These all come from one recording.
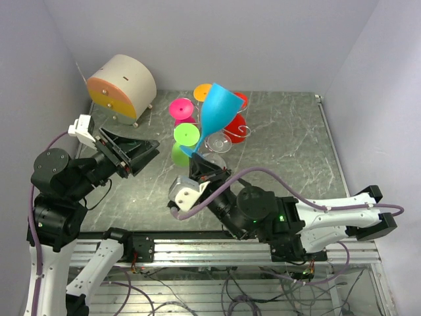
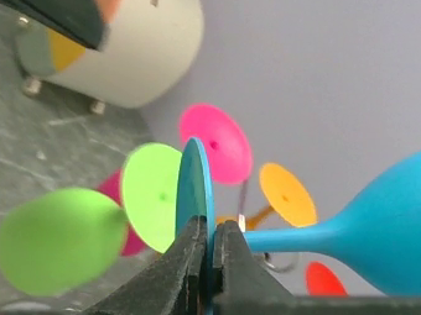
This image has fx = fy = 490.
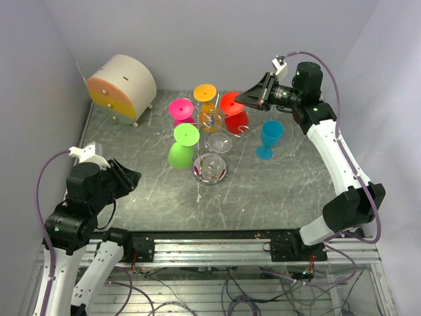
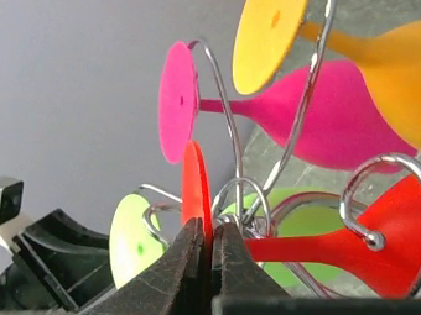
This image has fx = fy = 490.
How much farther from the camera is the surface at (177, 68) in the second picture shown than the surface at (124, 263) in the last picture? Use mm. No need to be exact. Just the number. 411
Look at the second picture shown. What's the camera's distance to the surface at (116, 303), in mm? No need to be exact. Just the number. 84
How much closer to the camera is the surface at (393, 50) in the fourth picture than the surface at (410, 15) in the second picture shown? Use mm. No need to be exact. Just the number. 456
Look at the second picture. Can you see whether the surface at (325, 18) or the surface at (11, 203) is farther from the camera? surface at (325, 18)
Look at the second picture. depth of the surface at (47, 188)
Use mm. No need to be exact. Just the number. 687
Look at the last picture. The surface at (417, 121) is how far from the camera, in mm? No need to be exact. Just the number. 237
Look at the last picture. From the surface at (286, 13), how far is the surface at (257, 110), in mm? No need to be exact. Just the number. 118
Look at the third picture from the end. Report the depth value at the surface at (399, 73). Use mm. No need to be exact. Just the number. 709
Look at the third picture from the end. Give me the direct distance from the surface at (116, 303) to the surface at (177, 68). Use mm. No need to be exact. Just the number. 679
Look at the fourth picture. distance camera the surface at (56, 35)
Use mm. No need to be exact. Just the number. 733
